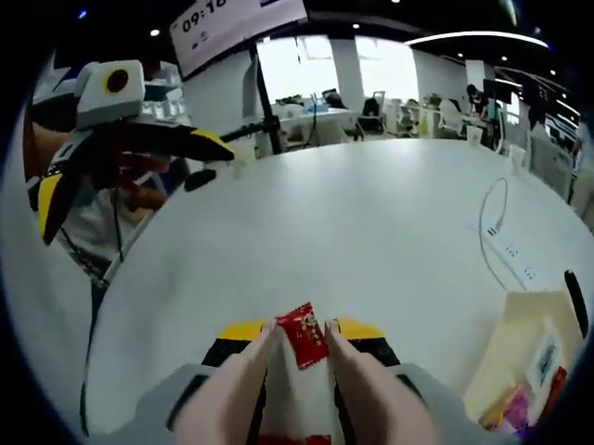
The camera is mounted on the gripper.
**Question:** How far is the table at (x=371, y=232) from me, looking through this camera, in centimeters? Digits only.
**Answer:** 21.9

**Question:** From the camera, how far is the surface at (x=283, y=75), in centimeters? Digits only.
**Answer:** 339.5

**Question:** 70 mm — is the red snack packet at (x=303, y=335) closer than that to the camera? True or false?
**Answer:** False.

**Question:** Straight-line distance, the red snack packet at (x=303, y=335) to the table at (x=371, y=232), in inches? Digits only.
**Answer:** 5.6

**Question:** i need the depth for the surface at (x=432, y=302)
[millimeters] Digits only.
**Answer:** 132

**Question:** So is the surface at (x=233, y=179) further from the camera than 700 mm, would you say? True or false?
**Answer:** False.

